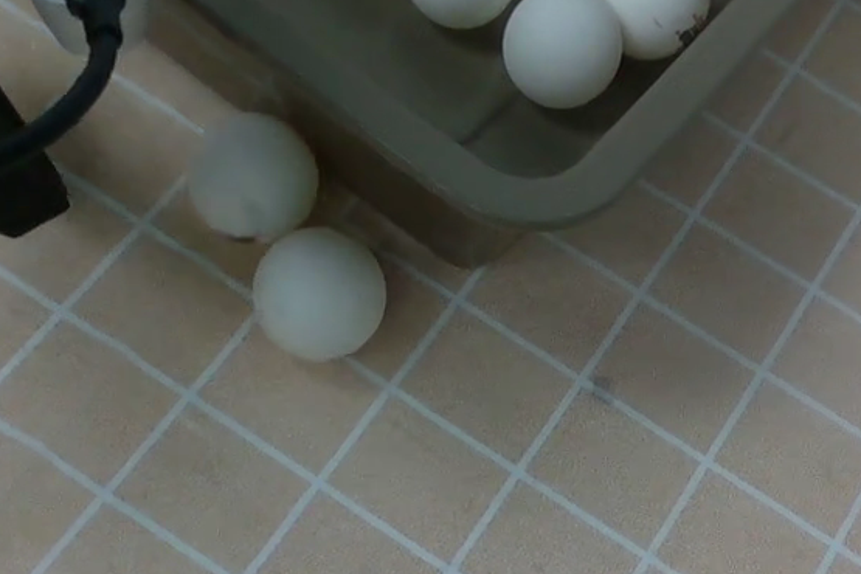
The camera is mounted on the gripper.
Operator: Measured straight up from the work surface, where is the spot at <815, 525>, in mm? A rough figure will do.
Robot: 0
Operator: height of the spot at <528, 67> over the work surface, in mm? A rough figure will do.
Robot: 24
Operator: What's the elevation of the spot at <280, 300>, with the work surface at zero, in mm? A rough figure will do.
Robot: 22
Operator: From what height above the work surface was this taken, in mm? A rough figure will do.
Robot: 395
